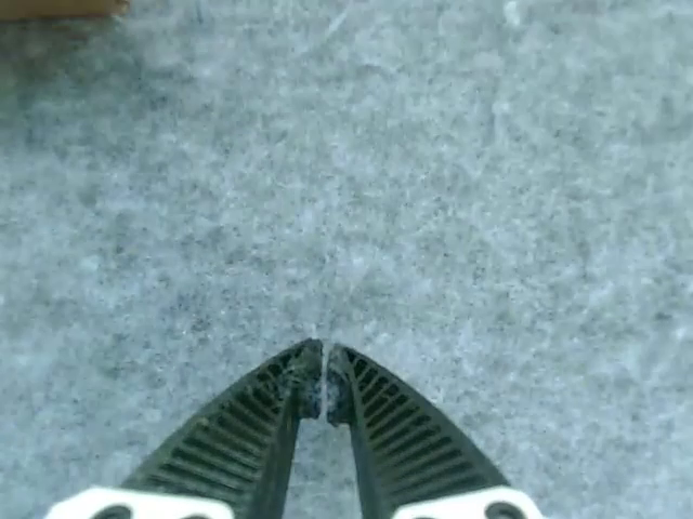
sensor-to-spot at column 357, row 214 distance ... 14 cm
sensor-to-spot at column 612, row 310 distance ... 13 cm
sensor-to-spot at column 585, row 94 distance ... 14 cm
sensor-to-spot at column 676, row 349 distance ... 13 cm
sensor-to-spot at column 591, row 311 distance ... 13 cm
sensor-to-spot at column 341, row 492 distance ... 13 cm
